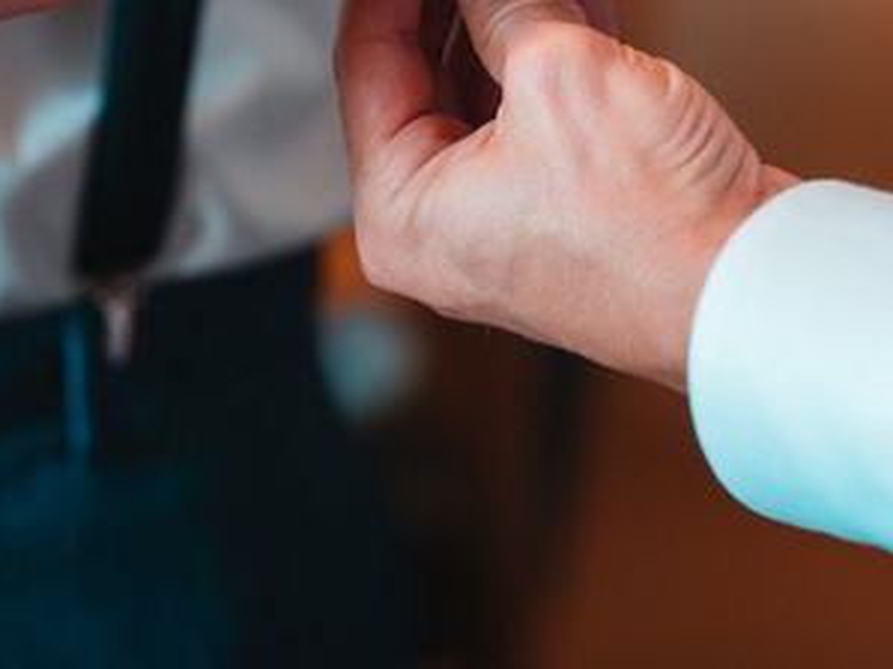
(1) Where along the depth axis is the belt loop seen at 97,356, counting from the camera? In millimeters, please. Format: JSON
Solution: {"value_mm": 918}
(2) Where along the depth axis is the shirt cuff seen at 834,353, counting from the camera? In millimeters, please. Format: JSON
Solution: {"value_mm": 716}
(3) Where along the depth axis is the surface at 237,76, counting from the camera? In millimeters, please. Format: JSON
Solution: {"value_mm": 938}
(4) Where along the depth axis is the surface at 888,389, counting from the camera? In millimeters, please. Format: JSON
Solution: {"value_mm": 707}
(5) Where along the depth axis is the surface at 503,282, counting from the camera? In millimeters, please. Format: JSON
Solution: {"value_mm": 762}
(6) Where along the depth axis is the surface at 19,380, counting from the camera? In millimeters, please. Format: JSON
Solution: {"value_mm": 911}
